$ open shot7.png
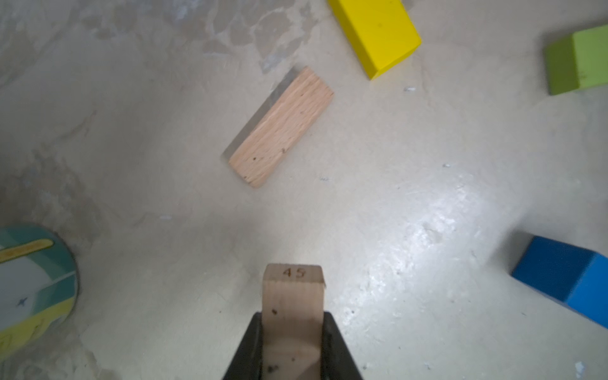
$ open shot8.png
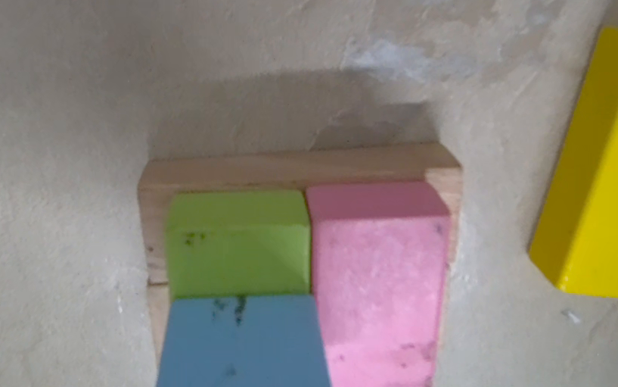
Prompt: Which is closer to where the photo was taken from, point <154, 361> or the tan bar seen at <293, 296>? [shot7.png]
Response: tan bar seen at <293, 296>

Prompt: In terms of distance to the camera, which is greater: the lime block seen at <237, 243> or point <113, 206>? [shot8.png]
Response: point <113, 206>

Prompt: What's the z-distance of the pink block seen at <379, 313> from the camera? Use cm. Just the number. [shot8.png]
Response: 11.6

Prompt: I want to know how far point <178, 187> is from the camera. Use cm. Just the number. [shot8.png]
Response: 11.4

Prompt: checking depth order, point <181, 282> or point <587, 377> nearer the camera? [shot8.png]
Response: point <181, 282>

